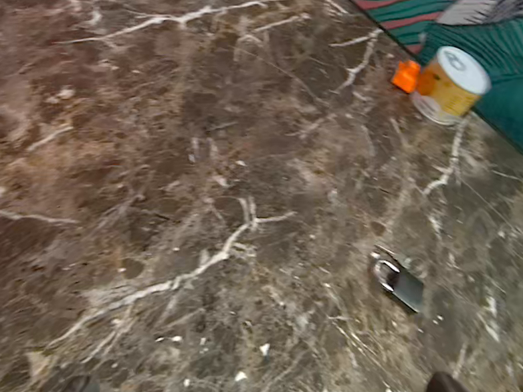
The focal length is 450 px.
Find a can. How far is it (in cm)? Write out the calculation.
Position in the image: (451, 80)
Opposite edges: (422, 112), (473, 59)
Span in the image = √((473 − 422)² + (112 − 59)²) = 74 px
Actual span ≈ 9.4 cm
Distance from the camera = focal length × actual span ÷ span in the image = 450 × 9.4 ÷ 74 = 57.2 cm
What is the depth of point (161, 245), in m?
0.374
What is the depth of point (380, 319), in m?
0.406
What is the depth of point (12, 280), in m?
0.320
